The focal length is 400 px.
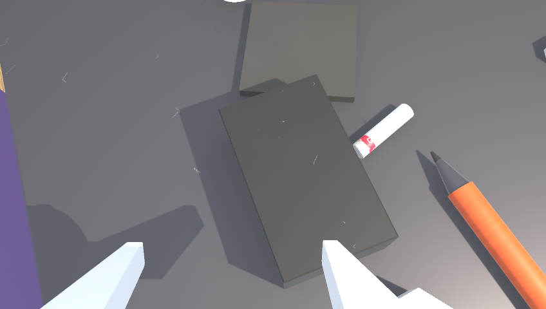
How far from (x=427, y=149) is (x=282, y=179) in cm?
10.1

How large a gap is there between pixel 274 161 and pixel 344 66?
0.094 metres

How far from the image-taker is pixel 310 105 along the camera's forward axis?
0.737 feet

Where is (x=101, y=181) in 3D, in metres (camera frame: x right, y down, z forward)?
(-0.107, 0.017, 0.253)

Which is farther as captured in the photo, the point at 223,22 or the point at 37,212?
the point at 223,22

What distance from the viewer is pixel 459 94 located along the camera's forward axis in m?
0.263

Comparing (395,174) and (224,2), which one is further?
(224,2)

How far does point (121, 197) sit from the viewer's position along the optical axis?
0.815ft

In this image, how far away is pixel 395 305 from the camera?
115 millimetres

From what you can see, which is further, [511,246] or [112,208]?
[112,208]

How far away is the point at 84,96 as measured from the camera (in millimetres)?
278

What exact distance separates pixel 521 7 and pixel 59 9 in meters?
0.340

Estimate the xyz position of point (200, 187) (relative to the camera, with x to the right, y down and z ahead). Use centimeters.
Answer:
(-4.4, 2.0, 24.8)

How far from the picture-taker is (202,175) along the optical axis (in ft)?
0.824

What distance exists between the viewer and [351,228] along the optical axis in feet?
0.647

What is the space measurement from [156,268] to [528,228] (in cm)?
21.2

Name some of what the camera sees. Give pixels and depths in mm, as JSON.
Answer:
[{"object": "box", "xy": [304, 178], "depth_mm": 208}, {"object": "battery", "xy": [382, 130], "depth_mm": 245}, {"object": "marker", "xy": [494, 235], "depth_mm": 213}, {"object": "tile", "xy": [301, 47], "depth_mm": 275}]

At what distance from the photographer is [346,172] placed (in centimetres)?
20.8
